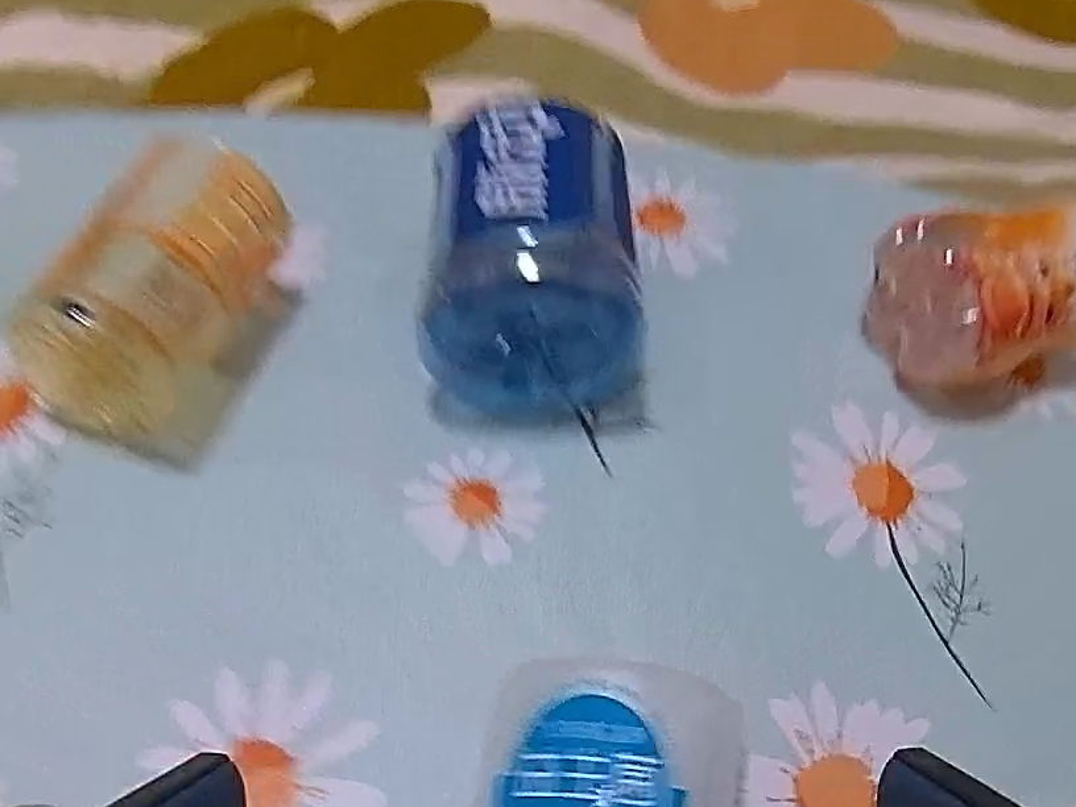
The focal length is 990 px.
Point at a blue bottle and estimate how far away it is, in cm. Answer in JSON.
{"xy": [532, 327], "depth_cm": 26.5}
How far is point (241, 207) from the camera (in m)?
0.269
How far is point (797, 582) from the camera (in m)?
0.282
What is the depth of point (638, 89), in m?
0.646
